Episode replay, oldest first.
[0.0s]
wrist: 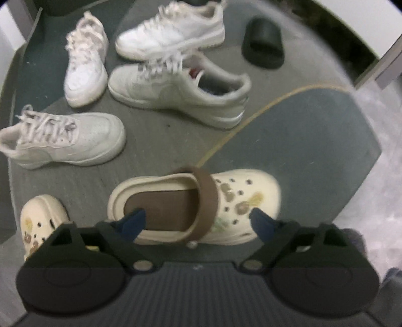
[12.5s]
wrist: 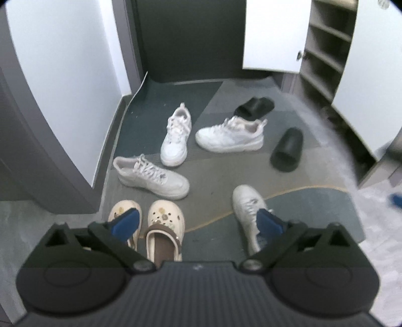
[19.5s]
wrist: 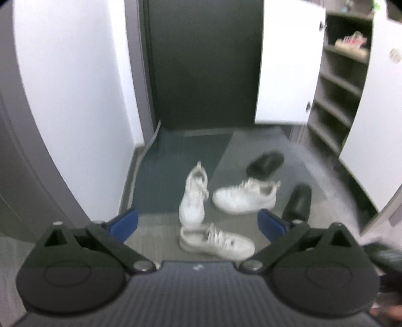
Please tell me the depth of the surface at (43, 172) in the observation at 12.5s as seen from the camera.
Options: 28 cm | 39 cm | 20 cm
39 cm

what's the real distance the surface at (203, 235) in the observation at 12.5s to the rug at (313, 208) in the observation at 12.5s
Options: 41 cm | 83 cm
41 cm

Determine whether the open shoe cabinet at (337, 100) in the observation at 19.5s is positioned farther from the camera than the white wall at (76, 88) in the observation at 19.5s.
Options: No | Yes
Yes

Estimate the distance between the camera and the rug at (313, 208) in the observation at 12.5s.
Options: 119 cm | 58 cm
58 cm

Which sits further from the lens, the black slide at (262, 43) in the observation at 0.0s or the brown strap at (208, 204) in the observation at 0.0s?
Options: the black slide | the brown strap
the black slide

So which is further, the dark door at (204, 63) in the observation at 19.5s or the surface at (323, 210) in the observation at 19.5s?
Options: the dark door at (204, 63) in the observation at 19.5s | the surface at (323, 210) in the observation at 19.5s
the dark door at (204, 63) in the observation at 19.5s

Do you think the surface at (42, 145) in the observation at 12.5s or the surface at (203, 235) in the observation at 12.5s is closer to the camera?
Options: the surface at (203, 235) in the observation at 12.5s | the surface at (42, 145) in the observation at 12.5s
the surface at (42, 145) in the observation at 12.5s

